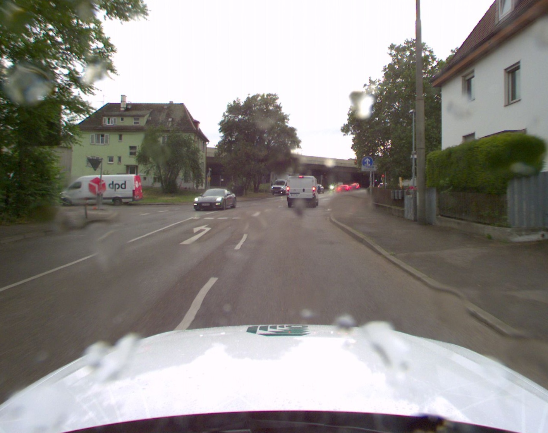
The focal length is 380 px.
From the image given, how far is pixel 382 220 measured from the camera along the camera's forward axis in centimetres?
1488

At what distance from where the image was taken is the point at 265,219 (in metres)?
17.4

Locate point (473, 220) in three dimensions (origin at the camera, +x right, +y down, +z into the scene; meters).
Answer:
(5.46, 0.08, 10.37)

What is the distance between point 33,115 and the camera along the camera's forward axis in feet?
40.0

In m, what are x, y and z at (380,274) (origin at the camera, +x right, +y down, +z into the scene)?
(1.87, 0.98, 6.73)

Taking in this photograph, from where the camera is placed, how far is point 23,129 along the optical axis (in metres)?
13.5

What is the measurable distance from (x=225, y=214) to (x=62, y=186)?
8232mm

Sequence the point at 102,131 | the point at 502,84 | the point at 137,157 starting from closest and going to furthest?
the point at 502,84 < the point at 137,157 < the point at 102,131

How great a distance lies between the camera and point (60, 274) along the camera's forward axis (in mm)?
7101

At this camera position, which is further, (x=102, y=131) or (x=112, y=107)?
(x=112, y=107)

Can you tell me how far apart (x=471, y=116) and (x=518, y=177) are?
9.32 metres

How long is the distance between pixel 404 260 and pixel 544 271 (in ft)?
7.28

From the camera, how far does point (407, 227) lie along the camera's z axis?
12098 millimetres

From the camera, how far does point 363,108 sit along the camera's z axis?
3912 cm

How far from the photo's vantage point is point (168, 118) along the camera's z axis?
4954 cm

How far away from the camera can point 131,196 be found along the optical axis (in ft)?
104

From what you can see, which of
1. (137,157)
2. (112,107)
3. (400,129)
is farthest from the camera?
(112,107)

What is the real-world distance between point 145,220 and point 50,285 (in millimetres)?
11922

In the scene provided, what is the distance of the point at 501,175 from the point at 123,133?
47.3 metres

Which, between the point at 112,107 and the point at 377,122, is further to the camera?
the point at 112,107

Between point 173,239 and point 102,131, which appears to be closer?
point 173,239

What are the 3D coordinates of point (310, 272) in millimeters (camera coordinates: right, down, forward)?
(646, 968, 6850)

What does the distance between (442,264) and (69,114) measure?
12263mm
